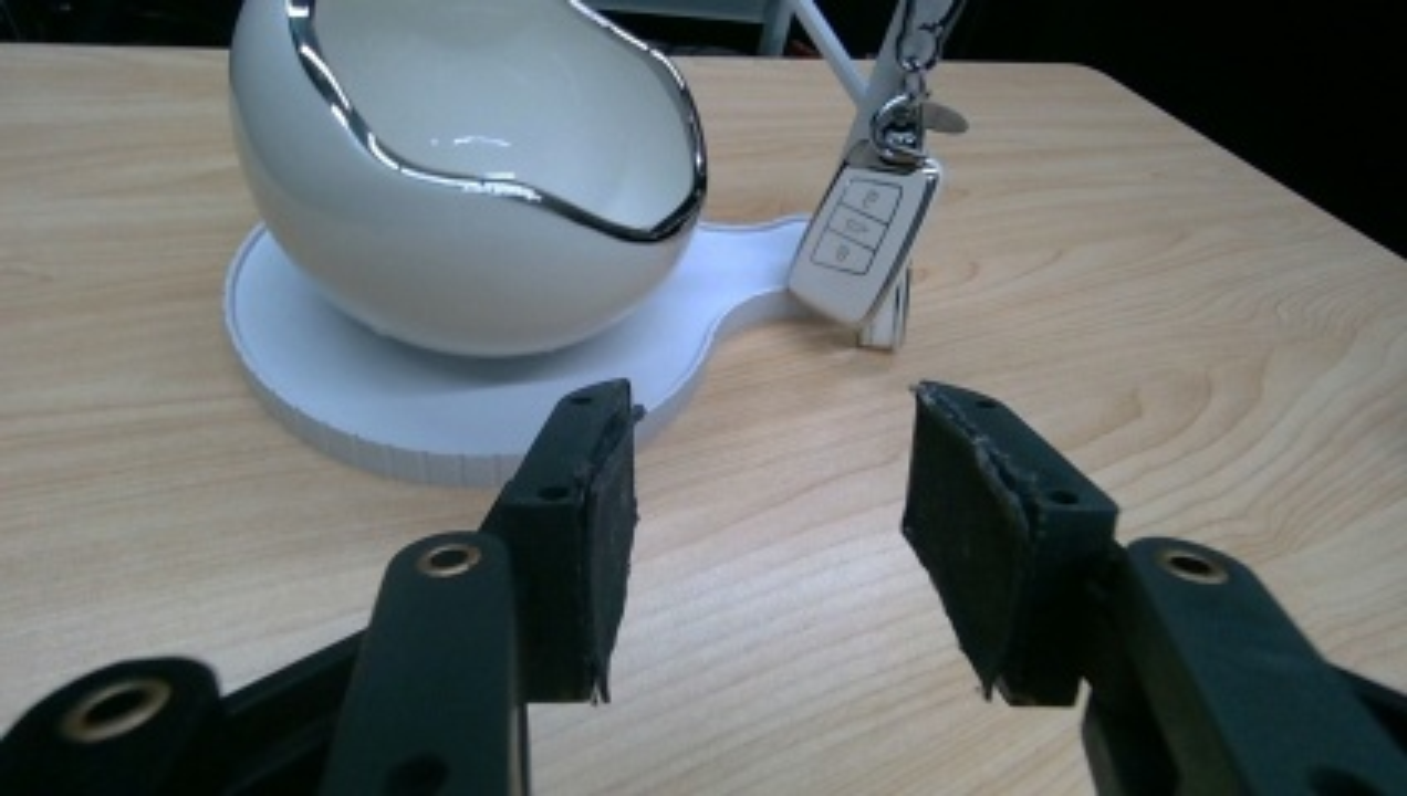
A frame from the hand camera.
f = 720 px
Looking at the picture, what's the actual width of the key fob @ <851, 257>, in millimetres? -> 37 millimetres wide.
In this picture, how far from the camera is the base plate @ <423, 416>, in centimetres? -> Approximately 21.7 centimetres.
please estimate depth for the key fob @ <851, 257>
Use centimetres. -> 26.5 centimetres from the camera.
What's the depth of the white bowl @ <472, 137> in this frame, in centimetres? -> 25.5 centimetres or so.
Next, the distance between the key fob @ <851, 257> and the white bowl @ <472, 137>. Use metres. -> Just about 0.143 metres.
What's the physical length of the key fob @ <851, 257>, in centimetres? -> 5.8 centimetres, roughly.
